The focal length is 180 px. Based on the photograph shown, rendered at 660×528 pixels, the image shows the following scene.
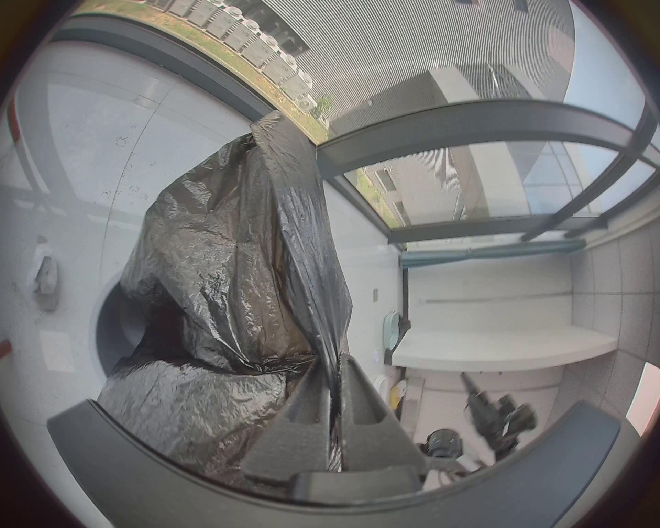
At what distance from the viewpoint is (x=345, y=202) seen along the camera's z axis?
1.126 metres

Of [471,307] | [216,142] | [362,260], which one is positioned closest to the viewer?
[216,142]

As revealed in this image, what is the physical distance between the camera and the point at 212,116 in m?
0.379

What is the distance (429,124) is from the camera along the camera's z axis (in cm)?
50.4

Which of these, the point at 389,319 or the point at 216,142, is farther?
the point at 389,319

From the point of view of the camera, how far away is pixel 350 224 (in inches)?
45.89

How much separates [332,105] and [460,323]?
2.914 meters

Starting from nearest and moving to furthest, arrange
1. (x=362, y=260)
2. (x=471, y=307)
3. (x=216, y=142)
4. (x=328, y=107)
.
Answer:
(x=216, y=142)
(x=328, y=107)
(x=362, y=260)
(x=471, y=307)

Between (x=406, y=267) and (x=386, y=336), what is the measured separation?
1.186m

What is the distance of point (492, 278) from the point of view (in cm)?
205.8

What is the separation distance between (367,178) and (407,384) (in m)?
3.214

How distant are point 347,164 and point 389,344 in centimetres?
177.4

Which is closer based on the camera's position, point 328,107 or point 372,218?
point 328,107

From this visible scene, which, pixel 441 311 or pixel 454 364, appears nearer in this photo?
pixel 454 364

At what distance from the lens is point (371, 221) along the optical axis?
5.063 ft

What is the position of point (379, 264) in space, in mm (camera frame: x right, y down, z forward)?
(473, 8, 1678)

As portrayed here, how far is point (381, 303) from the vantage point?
66.12 inches

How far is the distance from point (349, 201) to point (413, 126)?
0.673 metres

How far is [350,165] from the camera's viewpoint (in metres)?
0.702

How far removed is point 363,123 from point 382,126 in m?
0.084

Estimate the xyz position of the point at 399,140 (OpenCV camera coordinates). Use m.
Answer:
(0.261, -0.467, 0.565)

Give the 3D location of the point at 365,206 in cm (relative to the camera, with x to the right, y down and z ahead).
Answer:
(26.1, -43.4, 128.8)

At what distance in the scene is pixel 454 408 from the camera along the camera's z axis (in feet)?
6.941
